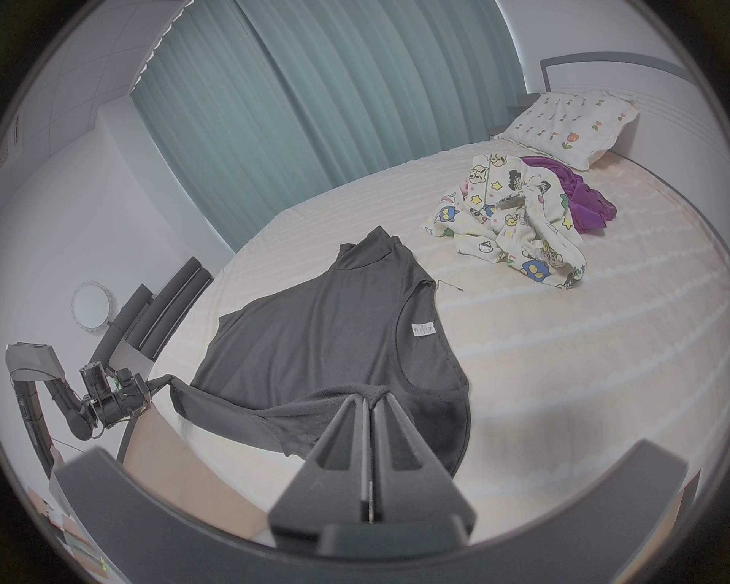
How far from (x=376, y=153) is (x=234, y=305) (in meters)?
1.400

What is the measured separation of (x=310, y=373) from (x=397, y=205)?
0.552 m

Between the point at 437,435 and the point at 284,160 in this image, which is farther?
the point at 284,160

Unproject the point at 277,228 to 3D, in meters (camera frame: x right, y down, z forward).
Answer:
(-0.526, -0.386, 1.101)

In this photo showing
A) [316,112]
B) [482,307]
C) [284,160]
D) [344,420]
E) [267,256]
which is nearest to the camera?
[344,420]

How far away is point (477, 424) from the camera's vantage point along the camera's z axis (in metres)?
0.162

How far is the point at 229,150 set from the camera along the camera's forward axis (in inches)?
54.08

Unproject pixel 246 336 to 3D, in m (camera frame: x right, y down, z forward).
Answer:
(-0.284, 0.106, 0.428)

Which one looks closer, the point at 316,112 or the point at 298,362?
the point at 298,362

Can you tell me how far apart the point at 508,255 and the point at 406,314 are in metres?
0.185

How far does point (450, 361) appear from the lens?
22.0 centimetres

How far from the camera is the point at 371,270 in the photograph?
404mm

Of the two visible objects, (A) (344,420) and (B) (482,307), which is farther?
(B) (482,307)

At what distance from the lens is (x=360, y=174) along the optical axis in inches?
56.49

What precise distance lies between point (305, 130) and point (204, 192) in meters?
1.456

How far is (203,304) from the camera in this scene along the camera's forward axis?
0.761m

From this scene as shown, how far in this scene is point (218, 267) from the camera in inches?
84.02

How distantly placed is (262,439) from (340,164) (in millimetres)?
1692

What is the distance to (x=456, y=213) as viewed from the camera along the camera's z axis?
1.094 feet

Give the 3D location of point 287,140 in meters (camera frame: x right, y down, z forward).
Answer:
(-0.627, -1.234, 1.290)

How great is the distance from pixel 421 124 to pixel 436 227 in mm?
1272

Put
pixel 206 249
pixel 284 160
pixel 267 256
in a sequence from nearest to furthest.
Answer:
pixel 267 256 → pixel 284 160 → pixel 206 249

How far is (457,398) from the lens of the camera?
0.184 m
